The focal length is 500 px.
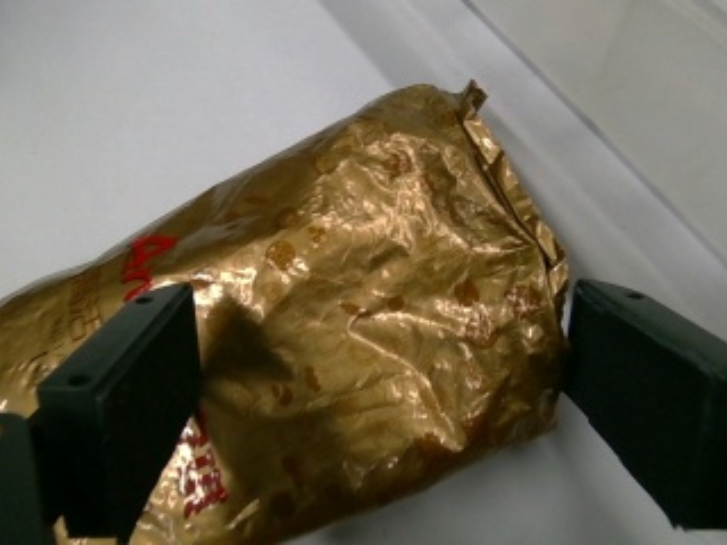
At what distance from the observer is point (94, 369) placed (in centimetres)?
6.2

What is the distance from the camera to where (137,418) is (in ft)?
0.21

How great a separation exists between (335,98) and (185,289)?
8.0cm

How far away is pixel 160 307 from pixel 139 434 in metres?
0.02

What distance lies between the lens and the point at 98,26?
0.17 m

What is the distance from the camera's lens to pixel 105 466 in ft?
0.19

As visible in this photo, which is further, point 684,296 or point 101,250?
point 101,250

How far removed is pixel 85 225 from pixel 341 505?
0.11 meters

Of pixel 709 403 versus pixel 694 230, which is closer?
pixel 709 403

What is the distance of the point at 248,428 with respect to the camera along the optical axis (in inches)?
3.73

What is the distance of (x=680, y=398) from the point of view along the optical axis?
68 millimetres

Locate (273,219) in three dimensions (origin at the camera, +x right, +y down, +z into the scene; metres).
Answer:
(-0.019, -0.011, 0.105)

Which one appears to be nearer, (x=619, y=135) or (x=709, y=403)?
(x=709, y=403)

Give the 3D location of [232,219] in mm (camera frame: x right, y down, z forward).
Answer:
(-29, -12, 110)

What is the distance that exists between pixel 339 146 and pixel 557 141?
58 millimetres

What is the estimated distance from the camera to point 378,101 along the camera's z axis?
0.12m

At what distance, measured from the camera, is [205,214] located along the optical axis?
116mm
